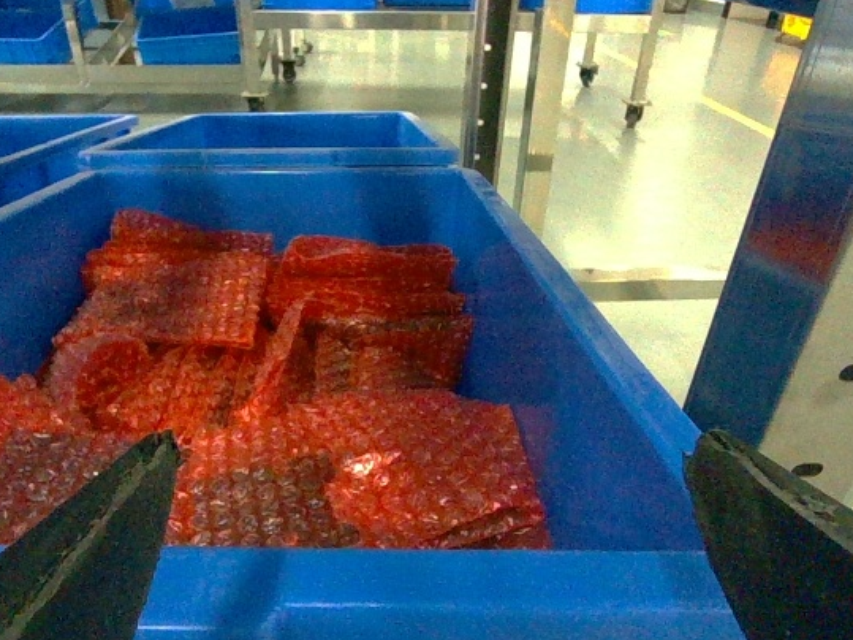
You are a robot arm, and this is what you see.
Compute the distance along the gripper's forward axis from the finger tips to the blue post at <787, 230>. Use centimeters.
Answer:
About 13.3 centimeters
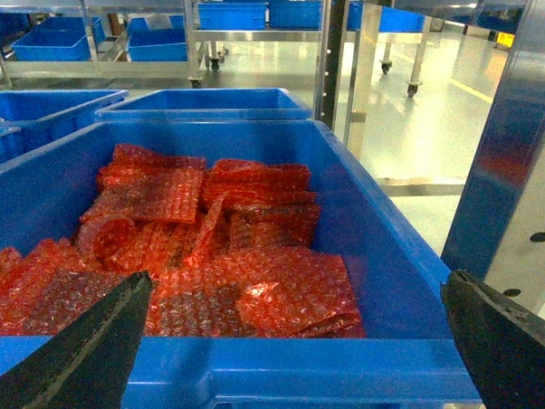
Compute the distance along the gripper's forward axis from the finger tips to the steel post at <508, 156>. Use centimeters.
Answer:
About 12.6 centimeters
